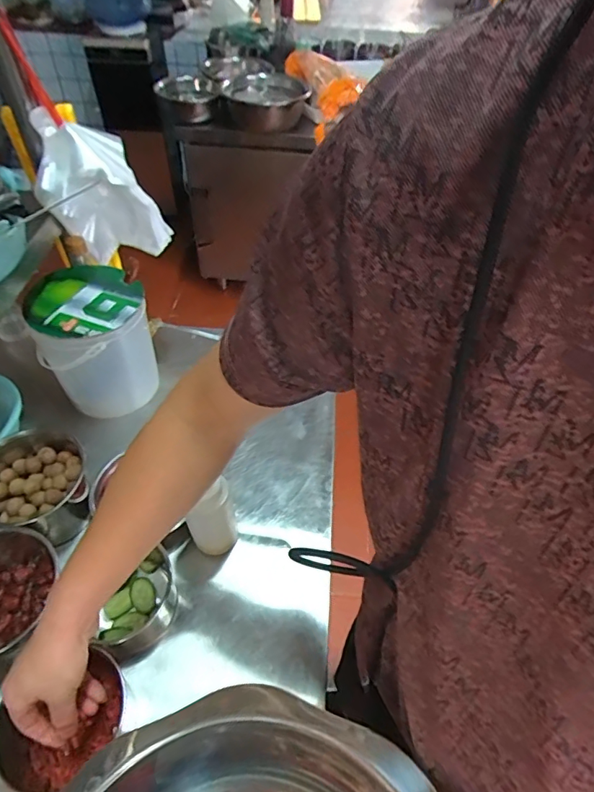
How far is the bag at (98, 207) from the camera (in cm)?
77.6
